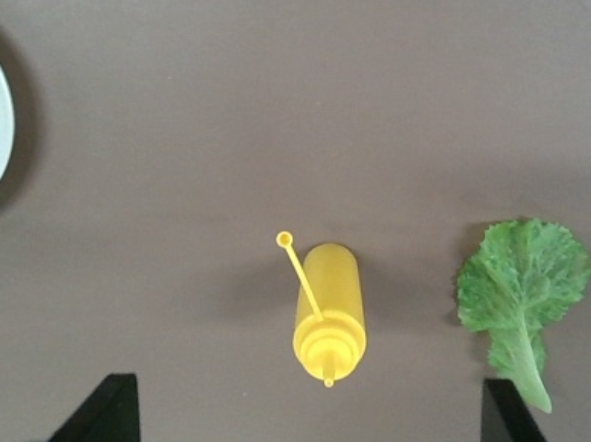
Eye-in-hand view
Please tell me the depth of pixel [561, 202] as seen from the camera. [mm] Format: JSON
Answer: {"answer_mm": 491}
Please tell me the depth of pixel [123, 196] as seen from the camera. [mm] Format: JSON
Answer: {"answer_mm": 509}
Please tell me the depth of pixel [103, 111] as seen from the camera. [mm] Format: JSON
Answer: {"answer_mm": 489}
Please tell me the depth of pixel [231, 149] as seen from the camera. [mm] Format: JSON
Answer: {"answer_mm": 492}
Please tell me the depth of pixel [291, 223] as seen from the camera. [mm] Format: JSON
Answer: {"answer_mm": 508}
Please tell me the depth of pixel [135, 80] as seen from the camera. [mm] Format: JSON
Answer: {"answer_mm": 480}
